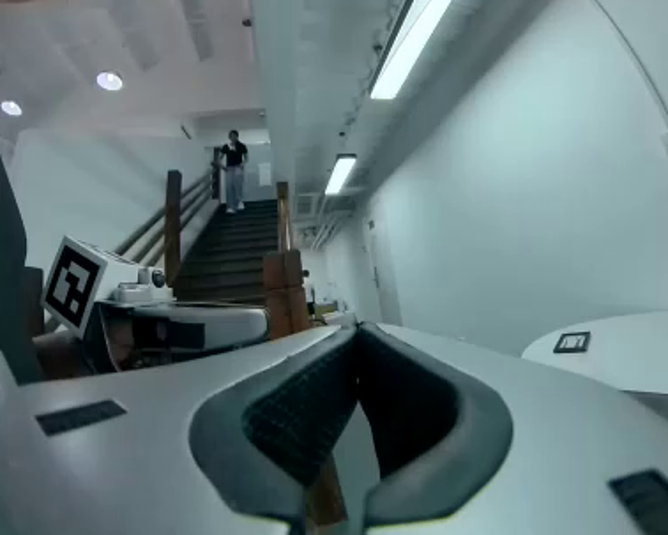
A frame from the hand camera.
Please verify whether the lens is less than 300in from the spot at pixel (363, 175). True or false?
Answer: true
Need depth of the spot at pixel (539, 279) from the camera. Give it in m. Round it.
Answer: ~1.20m
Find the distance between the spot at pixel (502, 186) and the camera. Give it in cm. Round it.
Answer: ~131cm
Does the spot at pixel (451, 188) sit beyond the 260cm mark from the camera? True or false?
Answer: false
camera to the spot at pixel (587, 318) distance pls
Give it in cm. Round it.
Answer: ~94cm
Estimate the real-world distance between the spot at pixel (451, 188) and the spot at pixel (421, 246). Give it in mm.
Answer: ~790mm
